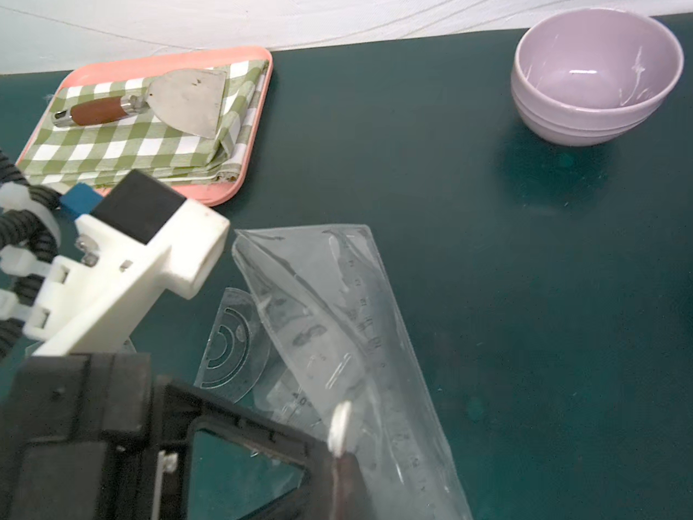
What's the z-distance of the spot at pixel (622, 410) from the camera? 9.8 inches
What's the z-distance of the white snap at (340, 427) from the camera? 3.2 inches
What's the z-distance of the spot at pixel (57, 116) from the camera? 18.3 inches
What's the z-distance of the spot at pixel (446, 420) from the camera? 10.3 inches
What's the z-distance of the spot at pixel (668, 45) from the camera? 12.2 inches
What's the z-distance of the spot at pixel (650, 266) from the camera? 11.3 inches
